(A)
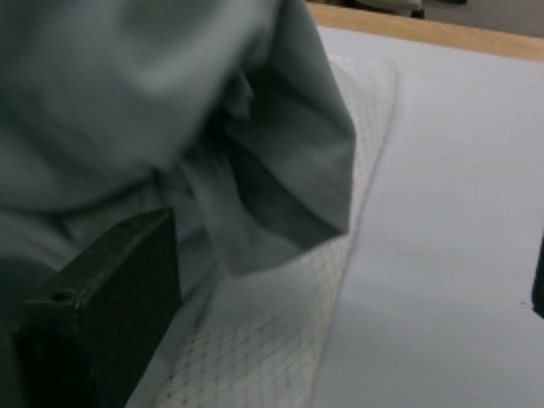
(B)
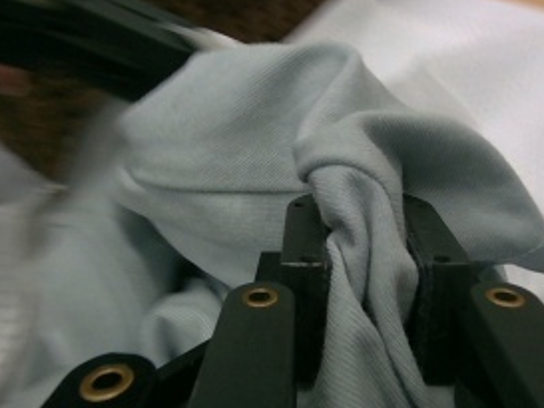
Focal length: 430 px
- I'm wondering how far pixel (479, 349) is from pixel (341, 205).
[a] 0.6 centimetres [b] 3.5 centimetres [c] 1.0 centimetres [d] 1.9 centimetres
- [b]
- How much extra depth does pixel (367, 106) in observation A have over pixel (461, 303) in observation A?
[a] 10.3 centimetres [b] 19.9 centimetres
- [a]
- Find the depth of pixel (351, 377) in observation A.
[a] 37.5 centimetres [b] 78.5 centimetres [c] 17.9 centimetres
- [c]
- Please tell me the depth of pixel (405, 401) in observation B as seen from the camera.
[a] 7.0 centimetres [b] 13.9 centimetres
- [a]
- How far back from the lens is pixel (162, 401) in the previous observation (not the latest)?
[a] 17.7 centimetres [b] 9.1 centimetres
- [a]
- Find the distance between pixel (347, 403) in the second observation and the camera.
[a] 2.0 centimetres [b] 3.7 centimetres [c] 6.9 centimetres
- [c]
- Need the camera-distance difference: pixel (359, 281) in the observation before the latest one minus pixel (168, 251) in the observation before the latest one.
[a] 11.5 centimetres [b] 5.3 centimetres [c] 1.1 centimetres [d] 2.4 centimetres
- [a]
